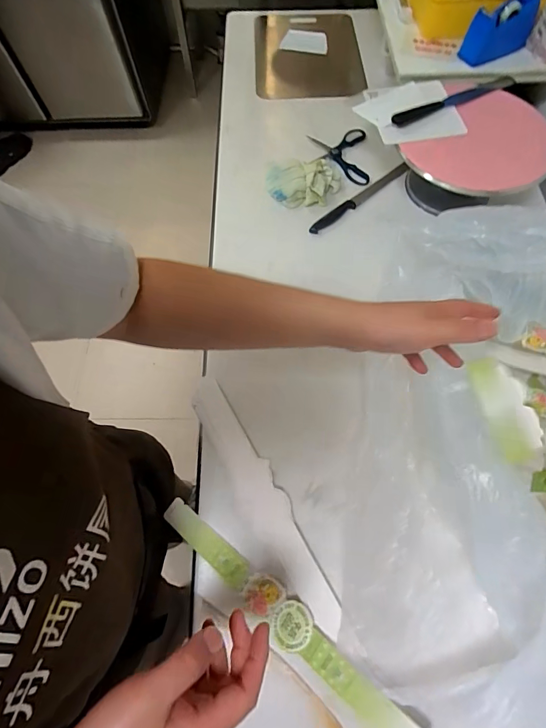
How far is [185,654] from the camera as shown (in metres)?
0.313

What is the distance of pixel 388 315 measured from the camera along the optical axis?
14.14 inches

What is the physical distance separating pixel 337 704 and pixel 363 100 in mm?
971

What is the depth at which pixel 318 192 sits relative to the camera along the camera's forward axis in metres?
0.777

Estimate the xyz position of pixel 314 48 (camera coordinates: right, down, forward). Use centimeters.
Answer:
(11.8, -89.8, 99.1)

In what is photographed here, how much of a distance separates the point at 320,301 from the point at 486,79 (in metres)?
0.767

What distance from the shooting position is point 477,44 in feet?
2.367

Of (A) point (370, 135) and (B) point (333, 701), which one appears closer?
(B) point (333, 701)

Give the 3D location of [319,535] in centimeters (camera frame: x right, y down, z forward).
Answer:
(6.6, 23.7, 58.0)

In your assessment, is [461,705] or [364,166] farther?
[364,166]

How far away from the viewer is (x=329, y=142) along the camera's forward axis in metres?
0.847

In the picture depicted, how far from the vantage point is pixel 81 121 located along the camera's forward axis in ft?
6.182

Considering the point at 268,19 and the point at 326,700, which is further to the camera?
the point at 268,19

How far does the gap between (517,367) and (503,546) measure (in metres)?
0.285

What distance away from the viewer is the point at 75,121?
6.198ft

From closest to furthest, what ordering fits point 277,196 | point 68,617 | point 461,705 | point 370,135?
point 68,617, point 461,705, point 277,196, point 370,135

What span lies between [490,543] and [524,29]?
0.940 m

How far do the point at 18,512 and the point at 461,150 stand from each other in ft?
2.742

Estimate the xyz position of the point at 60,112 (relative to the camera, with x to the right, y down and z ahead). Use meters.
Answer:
(-1.104, -1.313, 1.835)

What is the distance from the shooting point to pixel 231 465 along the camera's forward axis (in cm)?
62.0

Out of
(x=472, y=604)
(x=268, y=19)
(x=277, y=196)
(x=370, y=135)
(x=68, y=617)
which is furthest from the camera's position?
(x=268, y=19)

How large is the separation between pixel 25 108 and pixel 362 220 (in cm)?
204.5

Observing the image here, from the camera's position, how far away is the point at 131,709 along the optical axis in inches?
11.38
